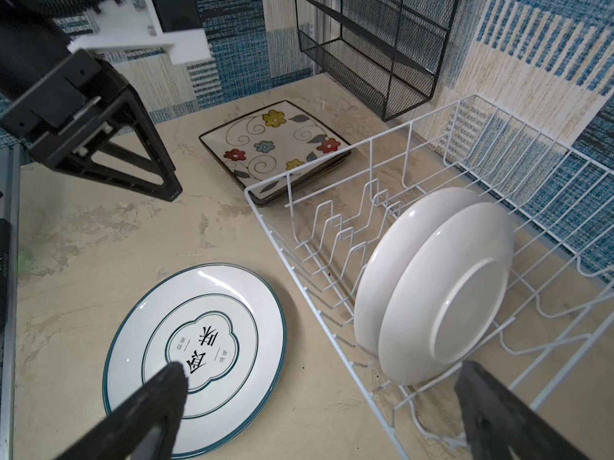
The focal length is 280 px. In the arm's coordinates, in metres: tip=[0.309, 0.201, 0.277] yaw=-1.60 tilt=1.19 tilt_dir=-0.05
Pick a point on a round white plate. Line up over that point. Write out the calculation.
Round white plate: pixel (206, 321)
Where the gripper would land: (311, 450)
Error right in the picture ≈ -0.136 m
Error up in the picture ≈ 0.124 m
Picture right, in the arm's axes = (cos(yaw), sin(yaw)) = (cos(-1.60), sin(-1.60)) = (-0.029, -1.000)
Picture up, in the arm's axes = (-sin(yaw), cos(yaw)) = (1.000, -0.029)
Move = error right × picture right + error up × picture up = -0.136 × (-0.029, -1.000) + 0.124 × (1.000, -0.029) = (0.128, 0.132) m
Target = tip + move = (0.309, 0.201) + (0.128, 0.132) = (0.437, 0.333) m
Distance to move = √(0.128² + 0.132²) = 0.184 m
Already lined up (within 0.02 m)? 0.184 ≥ 0.02, so no
